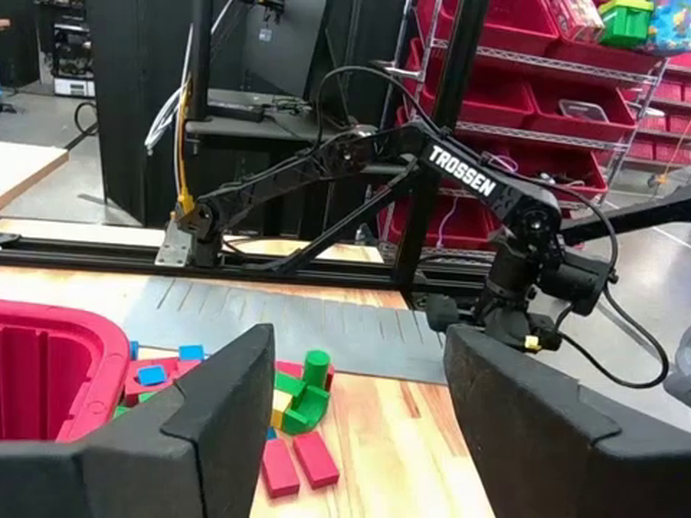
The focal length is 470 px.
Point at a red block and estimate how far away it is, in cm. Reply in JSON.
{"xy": [311, 452], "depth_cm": 50.3}
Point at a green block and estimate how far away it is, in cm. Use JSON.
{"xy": [290, 383], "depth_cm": 57.2}
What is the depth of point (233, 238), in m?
0.964
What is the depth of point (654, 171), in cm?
516.9
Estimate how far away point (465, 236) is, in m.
2.341
